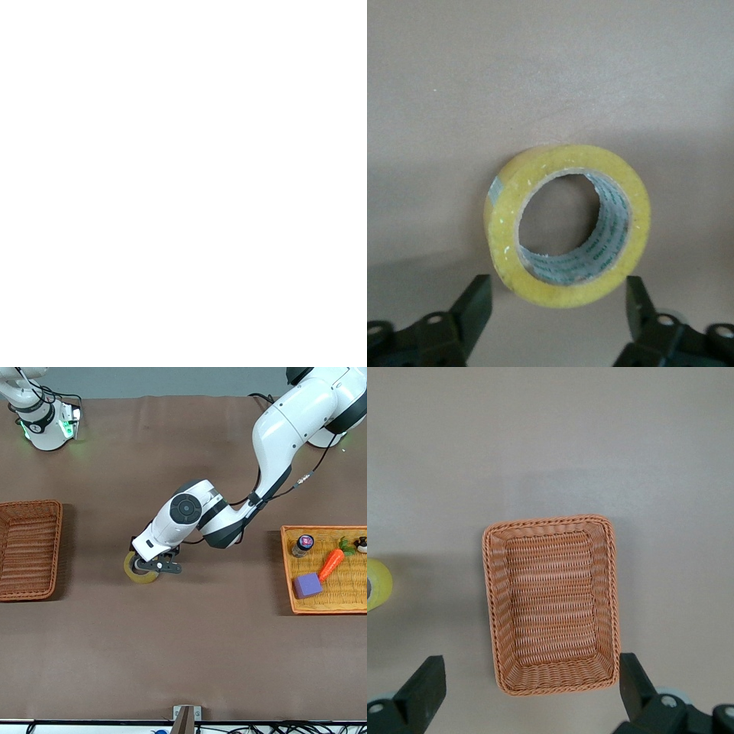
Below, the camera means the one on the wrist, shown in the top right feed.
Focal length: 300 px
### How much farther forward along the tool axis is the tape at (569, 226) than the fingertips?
7.5 centimeters

